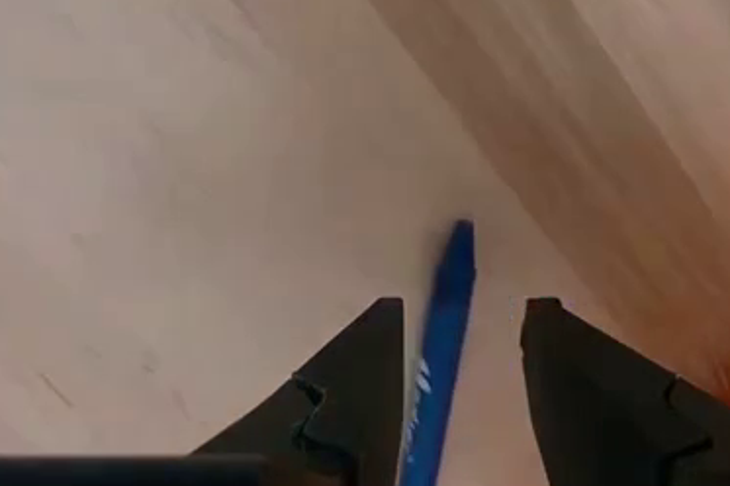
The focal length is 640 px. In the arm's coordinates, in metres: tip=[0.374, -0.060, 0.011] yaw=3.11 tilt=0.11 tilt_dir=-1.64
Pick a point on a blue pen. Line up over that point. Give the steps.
Blue pen: at (435, 349)
Spot straight below the gripper: (465, 294)
Offset right in the image ≈ -0.006 m
Offset up in the image ≈ -0.011 m
Image right, in the arm's axes = (cos(yaw), sin(yaw)) = (cos(3.11), sin(3.11)) = (-1.000, 0.032)
Image up, in the arm's axes = (-sin(yaw), cos(yaw)) = (-0.032, -1.000)
Move = offset right * image right + offset up * image up = -0.006 * (-1.000, 0.032) + (-0.011) * (-0.032, -1.000) = (0.006, 0.011) m
New position = tip + move = (0.374, -0.060) + (0.006, 0.011) = (0.380, -0.049) m
Length of the move = sqrt(0.006^2 + 0.011^2) = 0.013 m
Lined up before the move (within 0.02 m)? 0.013 < 0.02, so yes
